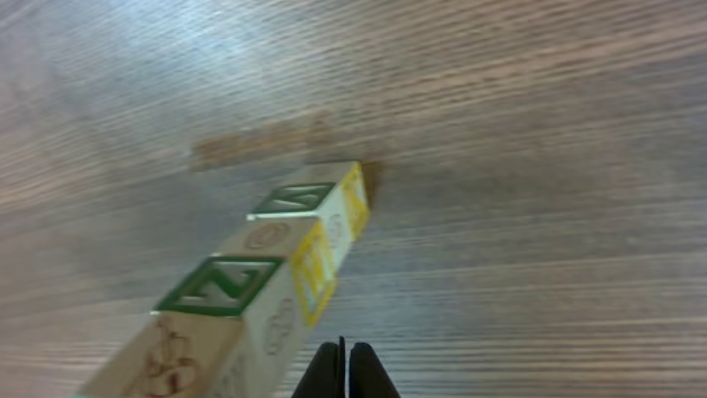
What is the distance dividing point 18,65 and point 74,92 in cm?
3.9

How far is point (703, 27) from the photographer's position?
0.525ft

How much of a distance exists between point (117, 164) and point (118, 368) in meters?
0.195

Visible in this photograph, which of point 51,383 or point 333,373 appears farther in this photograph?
point 51,383

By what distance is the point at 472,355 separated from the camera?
249mm

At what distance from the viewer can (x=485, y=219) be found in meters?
0.214

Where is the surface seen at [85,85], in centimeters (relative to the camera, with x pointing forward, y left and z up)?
(25.0, 15.1, 6.4)

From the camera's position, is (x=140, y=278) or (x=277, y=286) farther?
(x=140, y=278)

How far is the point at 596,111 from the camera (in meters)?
0.181

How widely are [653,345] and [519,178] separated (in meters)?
0.107

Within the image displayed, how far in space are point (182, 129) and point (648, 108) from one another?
21.9 cm

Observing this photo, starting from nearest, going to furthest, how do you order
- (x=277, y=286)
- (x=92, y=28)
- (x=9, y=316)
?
1. (x=277, y=286)
2. (x=92, y=28)
3. (x=9, y=316)

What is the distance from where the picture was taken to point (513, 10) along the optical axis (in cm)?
17.5

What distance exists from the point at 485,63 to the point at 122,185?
21.9cm

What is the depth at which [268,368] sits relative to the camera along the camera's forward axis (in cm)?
12.5

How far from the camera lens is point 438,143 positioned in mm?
205

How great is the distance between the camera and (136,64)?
0.234 meters

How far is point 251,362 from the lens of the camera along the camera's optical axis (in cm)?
11.6

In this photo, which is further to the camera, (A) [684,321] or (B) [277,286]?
(A) [684,321]

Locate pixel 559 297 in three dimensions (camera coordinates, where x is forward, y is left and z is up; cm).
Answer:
(22.0, -10.0, -4.8)

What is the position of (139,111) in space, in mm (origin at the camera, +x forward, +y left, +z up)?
(246, 118, 48)

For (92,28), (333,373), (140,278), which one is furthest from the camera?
(140,278)

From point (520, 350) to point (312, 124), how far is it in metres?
0.160
